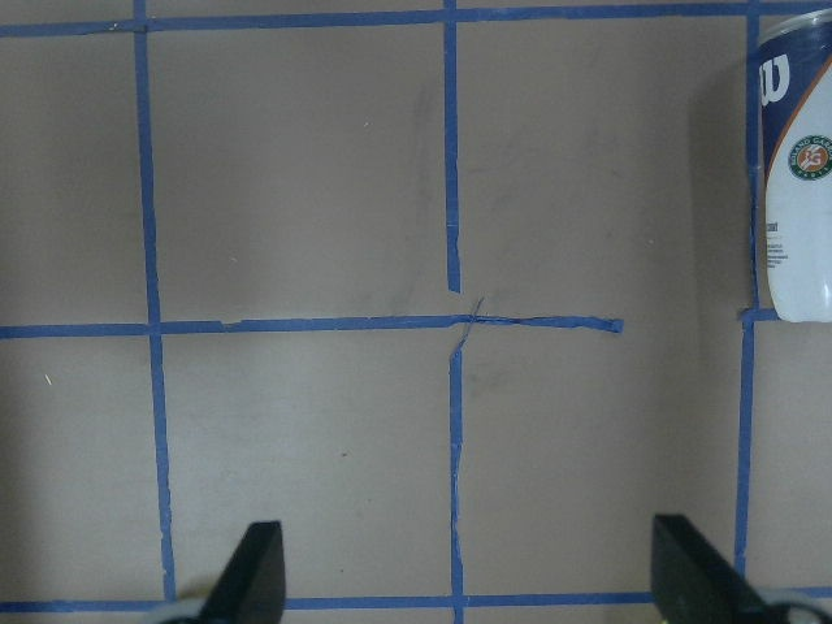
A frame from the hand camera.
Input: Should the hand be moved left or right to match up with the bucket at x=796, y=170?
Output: right
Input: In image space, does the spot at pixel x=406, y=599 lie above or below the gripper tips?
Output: below
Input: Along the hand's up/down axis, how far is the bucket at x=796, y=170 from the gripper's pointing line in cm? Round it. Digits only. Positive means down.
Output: -13
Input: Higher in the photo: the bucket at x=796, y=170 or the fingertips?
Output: the bucket at x=796, y=170
